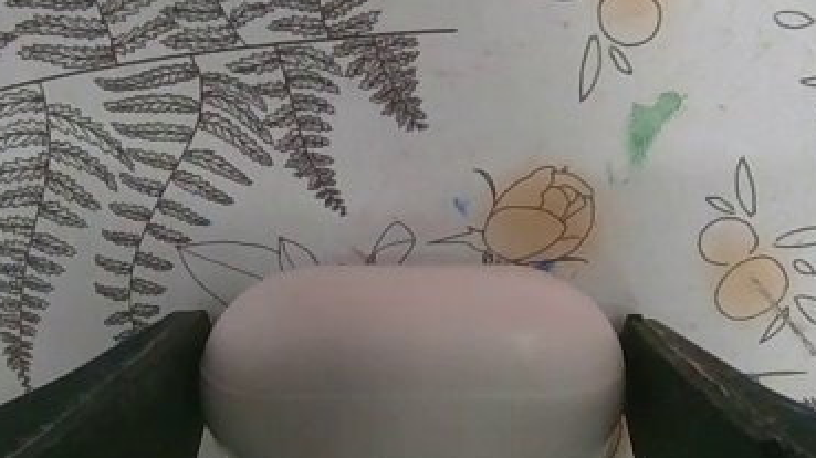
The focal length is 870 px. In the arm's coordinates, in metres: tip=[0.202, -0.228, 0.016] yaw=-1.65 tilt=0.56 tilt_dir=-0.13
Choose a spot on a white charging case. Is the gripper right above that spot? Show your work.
White charging case: at (354, 381)
Spot straight below the gripper: (414, 338)
Gap right in the picture: about -0.010 m
Gap up in the picture: about 0.003 m
Picture right, in the arm's axes = (cos(yaw), sin(yaw)) = (cos(-1.65), sin(-1.65)) = (-0.079, -0.997)
Picture up, in the arm's axes = (-sin(yaw), cos(yaw)) = (0.997, -0.079)
Move = gap right * picture right + gap up * picture up = -0.010 * (-0.079, -0.997) + 0.003 * (0.997, -0.079) = (0.004, 0.010) m
Target = tip + move = (0.202, -0.228) + (0.004, 0.010) = (0.206, -0.218) m
Length of the move = sqrt(0.004^2 + 0.010^2) = 0.011 m
Lined up (within 0.02 m)? 0.011 < 0.02, so yes
